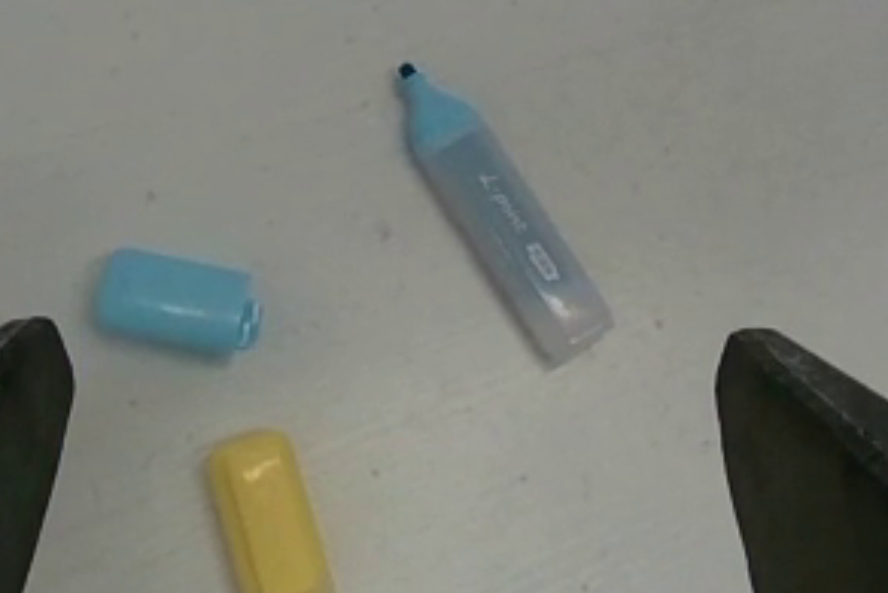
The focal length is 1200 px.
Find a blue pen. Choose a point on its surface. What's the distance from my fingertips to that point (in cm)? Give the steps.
Where the fingertips would meet: at (387, 352), depth ≈ 14.9 cm
Blue pen: at (475, 183), depth ≈ 35.9 cm
Ahead = object depth - fingertip depth = 35.9 - 14.9 = 21.0 cm
Right of the fingertips ≈ 1.9 cm
Down from the fingertips ≈ -2.7 cm
Straight-line distance = sqrt(ahead^2 + right^2 + down^2) = sqrt(21.0^2 + 1.9^2 + (-2.7)^2) = 21.3 cm
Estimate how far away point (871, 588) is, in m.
0.097
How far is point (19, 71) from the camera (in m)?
0.359
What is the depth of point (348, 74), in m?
0.378
